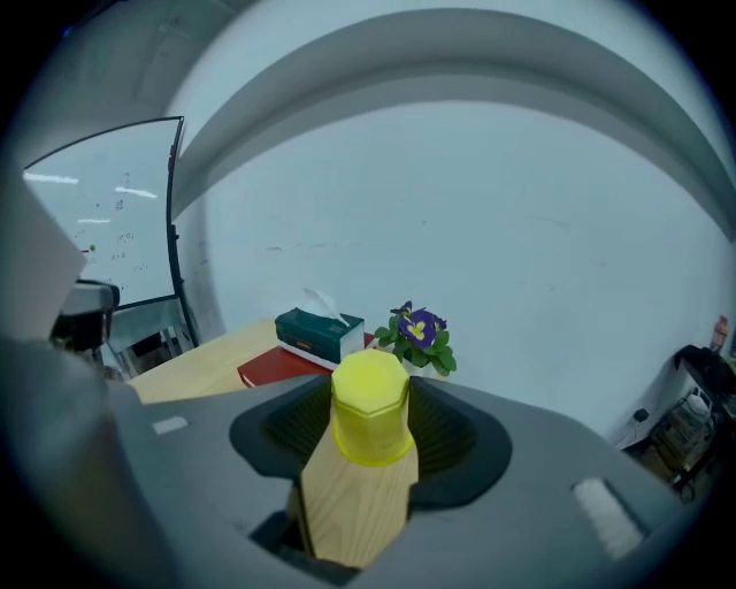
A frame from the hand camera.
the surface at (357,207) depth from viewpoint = 387 mm
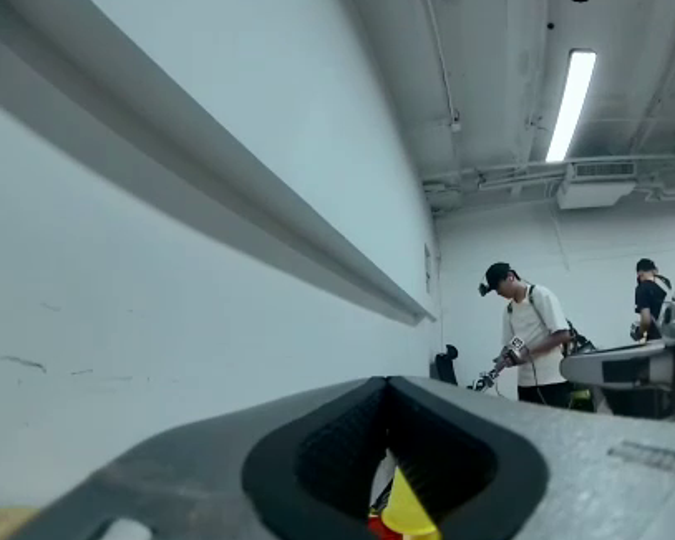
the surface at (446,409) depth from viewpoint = 75 mm
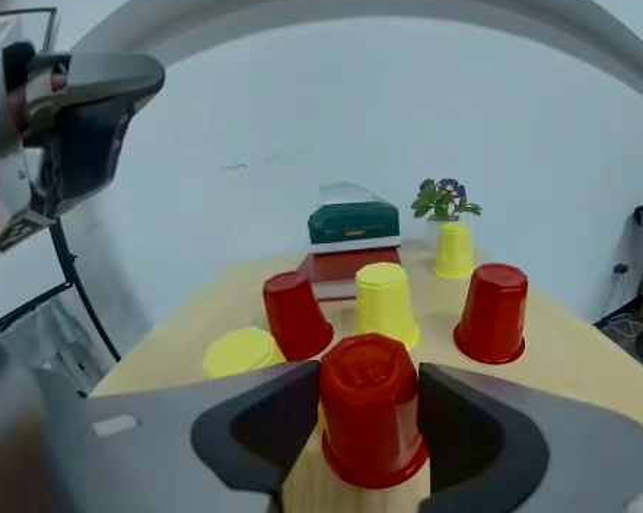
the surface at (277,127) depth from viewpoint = 495 mm
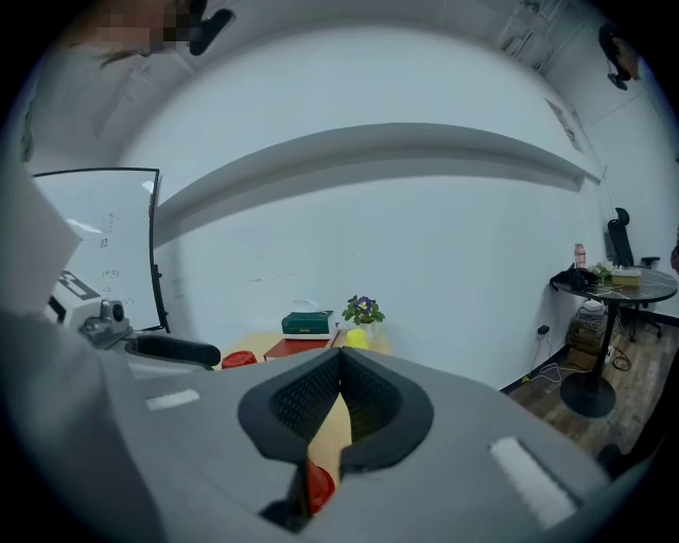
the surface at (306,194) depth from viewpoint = 646 mm
